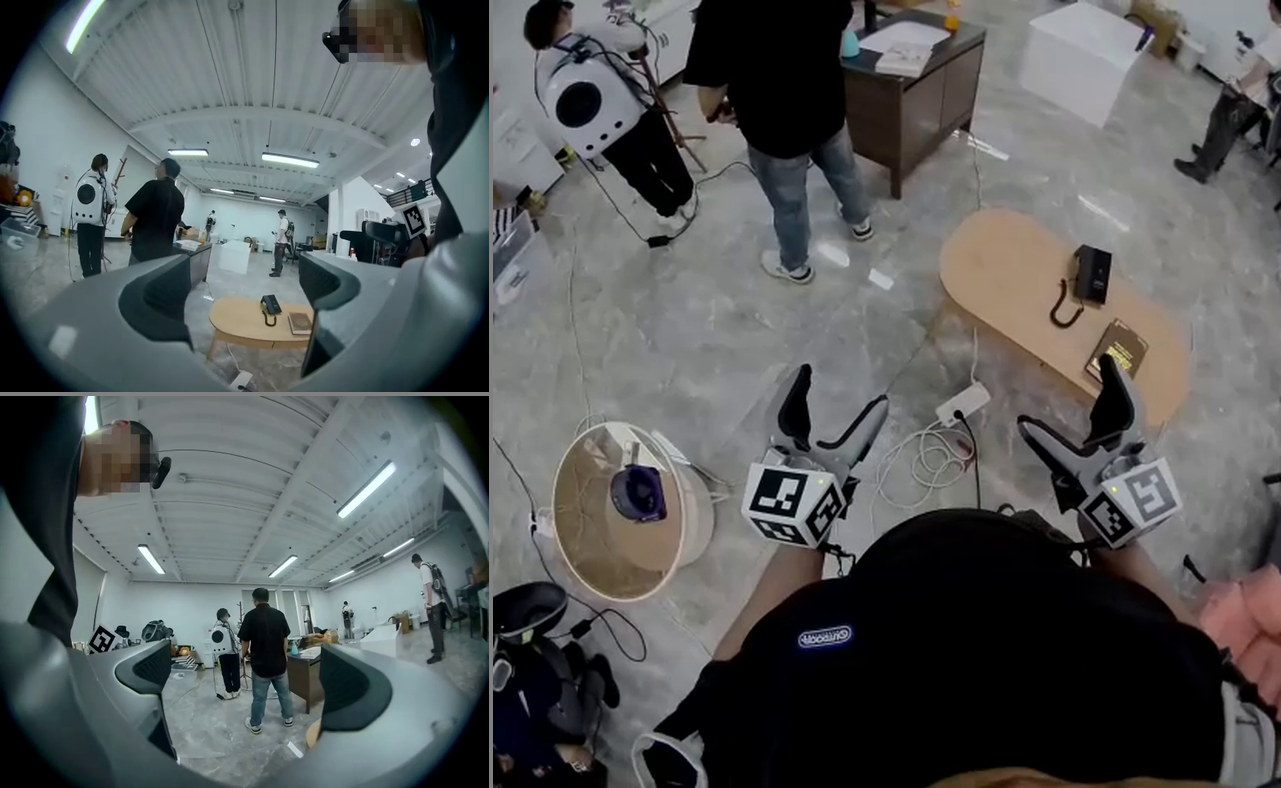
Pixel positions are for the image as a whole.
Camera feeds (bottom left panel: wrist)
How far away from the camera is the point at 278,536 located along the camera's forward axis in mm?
2173

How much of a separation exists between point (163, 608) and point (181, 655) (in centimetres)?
150.8

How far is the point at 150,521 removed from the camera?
1343mm

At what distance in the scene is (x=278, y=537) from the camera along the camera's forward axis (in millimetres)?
2185

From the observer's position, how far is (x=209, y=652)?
3141 millimetres

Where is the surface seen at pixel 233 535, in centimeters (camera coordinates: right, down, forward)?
(-16.9, -102.7, 208.0)

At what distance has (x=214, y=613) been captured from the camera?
140.84 inches

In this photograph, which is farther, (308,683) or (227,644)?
(227,644)

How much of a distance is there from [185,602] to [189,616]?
476 mm

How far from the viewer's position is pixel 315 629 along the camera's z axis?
3871mm

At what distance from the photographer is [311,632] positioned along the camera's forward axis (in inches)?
170.82

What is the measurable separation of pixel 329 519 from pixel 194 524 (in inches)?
96.36

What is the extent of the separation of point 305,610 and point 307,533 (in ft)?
11.54

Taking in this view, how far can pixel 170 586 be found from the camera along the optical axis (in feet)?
11.11

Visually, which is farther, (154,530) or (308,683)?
(154,530)

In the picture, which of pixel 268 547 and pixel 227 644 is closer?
pixel 227 644

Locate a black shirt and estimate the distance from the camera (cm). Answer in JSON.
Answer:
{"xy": [265, 636], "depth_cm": 98.7}

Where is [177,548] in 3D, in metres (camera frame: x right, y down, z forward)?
(-1.422, -0.870, 2.241)
